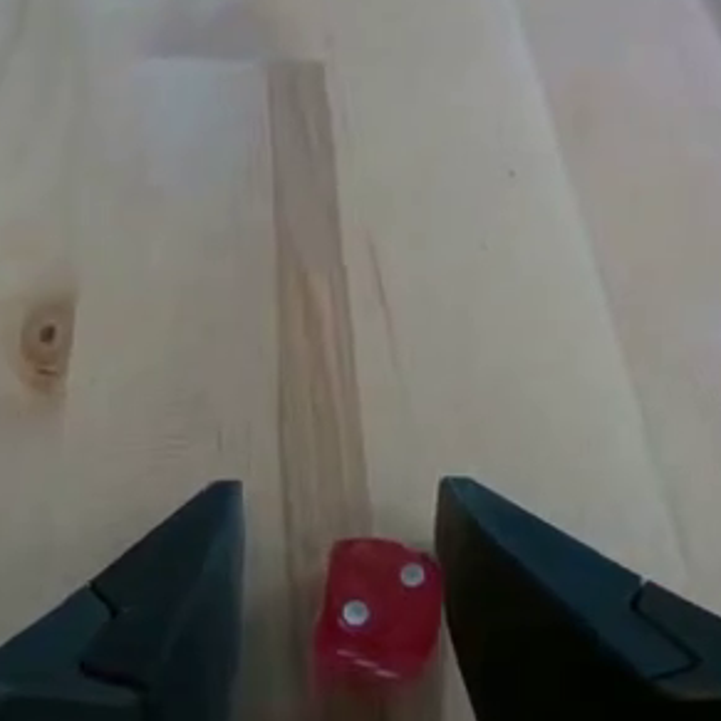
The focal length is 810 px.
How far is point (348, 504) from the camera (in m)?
0.102
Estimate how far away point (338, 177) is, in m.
0.129
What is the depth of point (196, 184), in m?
0.126
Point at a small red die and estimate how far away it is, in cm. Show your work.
Pixel: (375, 610)
Edges: (368, 681), (391, 542)
Apparent span = sqrt((391 - 368)^2 + (681 - 542)^2) = 141 px
Real span: about 1.6 cm
Depth = focal length * real span / apparent span = 810 * 1.6 / 141 = 9.2 cm
